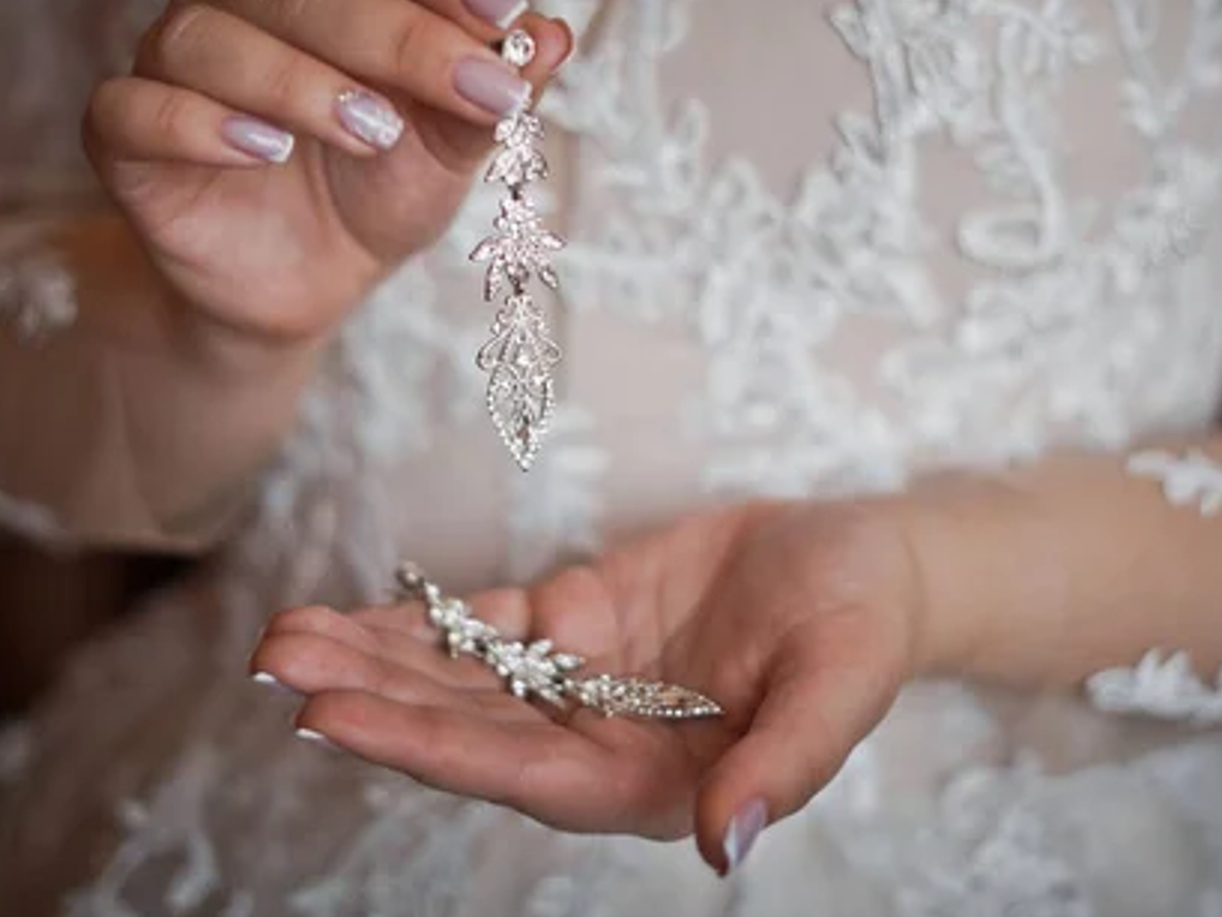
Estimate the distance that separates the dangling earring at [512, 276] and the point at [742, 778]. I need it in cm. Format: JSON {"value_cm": 11.8}
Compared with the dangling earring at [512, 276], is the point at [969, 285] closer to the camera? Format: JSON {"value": false}
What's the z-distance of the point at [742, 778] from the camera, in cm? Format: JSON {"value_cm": 49.9}
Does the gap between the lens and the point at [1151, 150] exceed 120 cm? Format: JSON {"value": false}
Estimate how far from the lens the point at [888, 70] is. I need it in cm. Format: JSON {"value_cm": 61.7}
